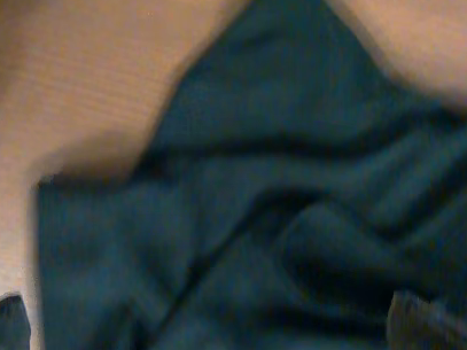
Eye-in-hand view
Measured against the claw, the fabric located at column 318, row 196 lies right.
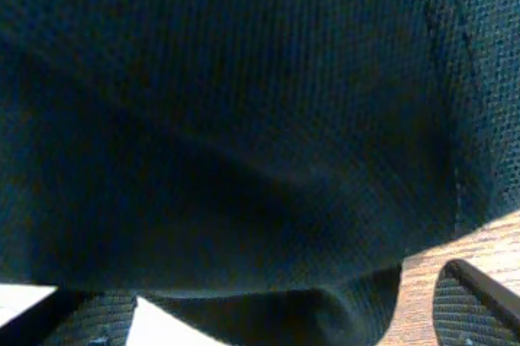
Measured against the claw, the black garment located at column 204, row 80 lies left.
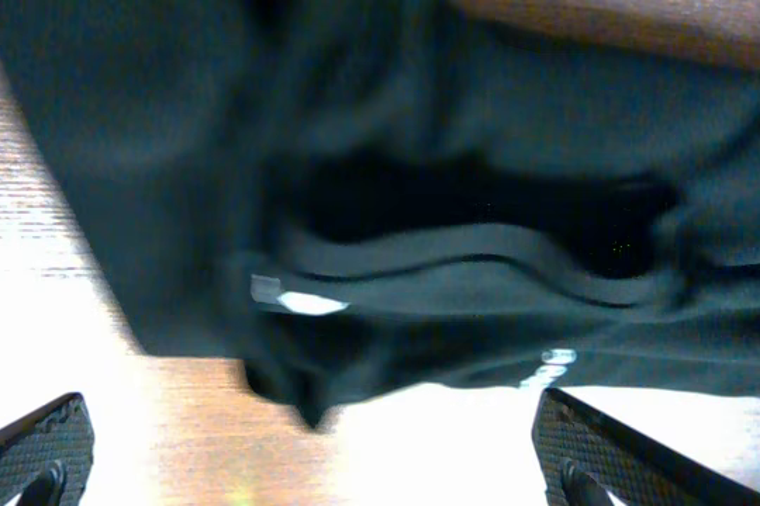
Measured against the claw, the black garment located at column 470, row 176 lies right.
